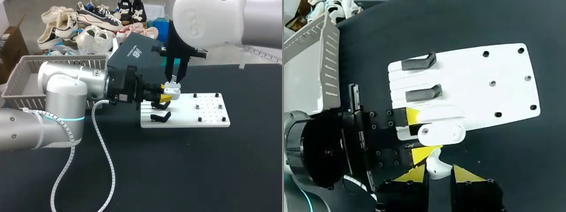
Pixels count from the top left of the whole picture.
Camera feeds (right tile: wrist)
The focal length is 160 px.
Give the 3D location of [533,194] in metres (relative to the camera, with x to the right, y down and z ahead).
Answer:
(0.250, 0.213, 0.267)

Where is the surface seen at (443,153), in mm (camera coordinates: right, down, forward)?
(35, 94, 306)

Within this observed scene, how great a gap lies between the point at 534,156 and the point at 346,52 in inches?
19.94

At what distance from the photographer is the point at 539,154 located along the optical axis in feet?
0.888

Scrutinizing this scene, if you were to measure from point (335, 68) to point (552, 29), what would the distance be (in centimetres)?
54.8

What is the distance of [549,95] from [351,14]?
81.1 centimetres

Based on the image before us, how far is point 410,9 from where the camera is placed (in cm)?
33.0

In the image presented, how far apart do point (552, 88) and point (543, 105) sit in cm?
5.0

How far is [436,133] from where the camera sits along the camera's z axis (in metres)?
0.163

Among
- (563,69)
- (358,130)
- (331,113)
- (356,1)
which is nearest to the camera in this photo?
(358,130)

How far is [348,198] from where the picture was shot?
0.344 meters

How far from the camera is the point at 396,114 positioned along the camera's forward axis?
17.0 cm

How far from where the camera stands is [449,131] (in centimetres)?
16.1

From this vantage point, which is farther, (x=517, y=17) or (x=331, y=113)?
(x=331, y=113)

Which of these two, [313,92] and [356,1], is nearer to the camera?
[313,92]

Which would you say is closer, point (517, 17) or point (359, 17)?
point (517, 17)

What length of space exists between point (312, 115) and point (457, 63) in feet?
1.051

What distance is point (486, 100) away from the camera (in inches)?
11.31

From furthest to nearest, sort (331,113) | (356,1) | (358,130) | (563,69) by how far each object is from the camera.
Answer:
(356,1) > (331,113) > (563,69) > (358,130)

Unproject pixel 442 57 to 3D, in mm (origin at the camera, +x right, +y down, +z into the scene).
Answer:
(33, -97, 304)

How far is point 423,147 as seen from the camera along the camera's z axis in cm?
17.0

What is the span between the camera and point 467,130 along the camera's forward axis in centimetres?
29.2

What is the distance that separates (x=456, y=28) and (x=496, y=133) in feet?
0.768
